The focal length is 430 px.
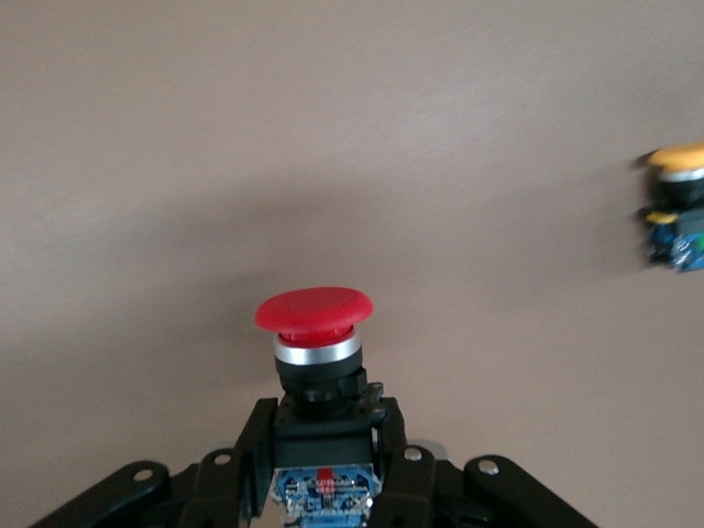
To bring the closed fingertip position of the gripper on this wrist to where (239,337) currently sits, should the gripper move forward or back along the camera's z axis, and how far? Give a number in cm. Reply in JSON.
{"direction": "forward", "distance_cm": 14.5}

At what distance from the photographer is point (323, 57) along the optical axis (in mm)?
266

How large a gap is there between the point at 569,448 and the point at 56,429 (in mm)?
400

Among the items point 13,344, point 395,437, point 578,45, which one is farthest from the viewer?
point 13,344

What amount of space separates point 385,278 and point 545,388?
15.0 cm

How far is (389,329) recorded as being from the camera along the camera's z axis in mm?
308

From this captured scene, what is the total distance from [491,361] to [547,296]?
6.2 cm

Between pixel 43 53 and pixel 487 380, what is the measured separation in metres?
0.371

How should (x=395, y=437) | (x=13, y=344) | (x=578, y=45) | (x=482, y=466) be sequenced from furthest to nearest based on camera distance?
(x=13, y=344) → (x=578, y=45) → (x=395, y=437) → (x=482, y=466)

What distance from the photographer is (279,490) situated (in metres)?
0.141

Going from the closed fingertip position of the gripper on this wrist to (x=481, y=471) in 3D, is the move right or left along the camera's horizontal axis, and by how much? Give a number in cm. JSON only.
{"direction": "right", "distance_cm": 4.3}

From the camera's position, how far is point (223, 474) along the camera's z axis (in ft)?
0.358

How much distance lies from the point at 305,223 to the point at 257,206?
34 mm

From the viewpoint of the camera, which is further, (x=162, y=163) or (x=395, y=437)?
(x=162, y=163)

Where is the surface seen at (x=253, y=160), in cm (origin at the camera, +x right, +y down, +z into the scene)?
(-6.7, -7.0, 28.0)

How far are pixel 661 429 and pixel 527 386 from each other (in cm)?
11.6

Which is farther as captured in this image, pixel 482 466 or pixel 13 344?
pixel 13 344

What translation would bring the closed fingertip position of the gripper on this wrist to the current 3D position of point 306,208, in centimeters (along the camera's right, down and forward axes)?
(-2.2, -9.8, 12.4)

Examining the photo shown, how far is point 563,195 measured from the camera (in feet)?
0.940

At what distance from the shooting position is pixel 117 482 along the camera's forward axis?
10.5 cm

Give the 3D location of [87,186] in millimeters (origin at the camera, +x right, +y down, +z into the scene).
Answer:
(-179, -53, 284)

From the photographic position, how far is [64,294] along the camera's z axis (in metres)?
0.301

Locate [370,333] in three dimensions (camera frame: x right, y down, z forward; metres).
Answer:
(0.011, 0.049, 0.309)

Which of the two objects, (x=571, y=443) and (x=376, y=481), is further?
(x=571, y=443)

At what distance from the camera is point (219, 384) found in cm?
31.8

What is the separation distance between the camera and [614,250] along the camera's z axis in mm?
296

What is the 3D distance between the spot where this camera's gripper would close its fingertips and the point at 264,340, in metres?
0.156
